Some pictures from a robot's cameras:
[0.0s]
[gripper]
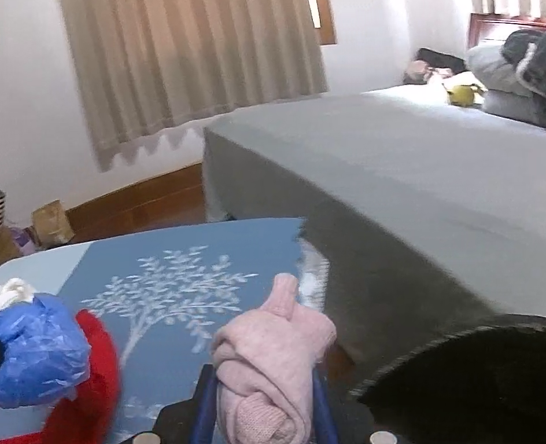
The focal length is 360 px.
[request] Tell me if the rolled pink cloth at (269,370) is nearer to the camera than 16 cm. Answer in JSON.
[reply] {"value": true}
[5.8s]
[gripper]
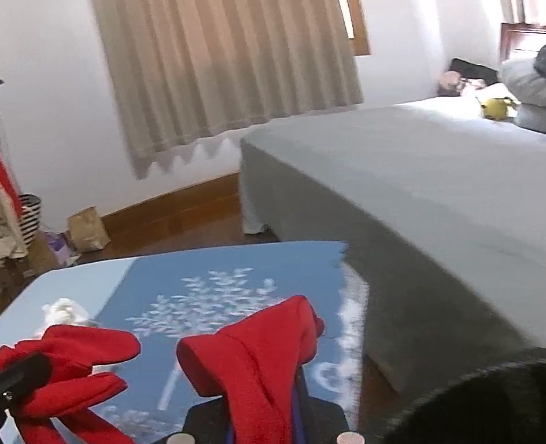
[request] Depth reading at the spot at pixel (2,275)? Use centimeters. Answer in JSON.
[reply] {"value_cm": 153}
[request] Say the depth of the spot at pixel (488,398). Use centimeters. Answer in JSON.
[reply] {"value_cm": 21}
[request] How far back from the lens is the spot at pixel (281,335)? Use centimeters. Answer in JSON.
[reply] {"value_cm": 11}
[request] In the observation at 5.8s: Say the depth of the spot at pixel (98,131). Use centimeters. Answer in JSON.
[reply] {"value_cm": 196}
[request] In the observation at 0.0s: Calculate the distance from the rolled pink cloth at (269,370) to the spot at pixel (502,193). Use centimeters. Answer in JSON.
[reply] {"value_cm": 62}
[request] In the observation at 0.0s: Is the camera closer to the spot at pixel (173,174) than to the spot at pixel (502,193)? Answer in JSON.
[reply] {"value": false}
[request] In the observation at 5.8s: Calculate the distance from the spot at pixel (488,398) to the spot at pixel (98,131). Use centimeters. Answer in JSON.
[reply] {"value_cm": 226}
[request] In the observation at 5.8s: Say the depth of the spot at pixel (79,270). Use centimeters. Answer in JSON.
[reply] {"value_cm": 58}
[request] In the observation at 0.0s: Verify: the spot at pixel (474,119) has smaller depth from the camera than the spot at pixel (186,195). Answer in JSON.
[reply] {"value": true}
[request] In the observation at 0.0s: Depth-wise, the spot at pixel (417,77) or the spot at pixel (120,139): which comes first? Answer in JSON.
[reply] {"value": "spot at pixel (120,139)"}
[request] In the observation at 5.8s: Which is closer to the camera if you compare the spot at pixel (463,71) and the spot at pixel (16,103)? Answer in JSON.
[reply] {"value": "spot at pixel (16,103)"}
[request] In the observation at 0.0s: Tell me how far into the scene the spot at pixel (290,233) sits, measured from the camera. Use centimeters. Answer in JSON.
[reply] {"value_cm": 44}
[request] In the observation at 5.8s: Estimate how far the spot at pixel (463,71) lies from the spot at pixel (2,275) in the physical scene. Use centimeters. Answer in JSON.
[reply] {"value_cm": 346}
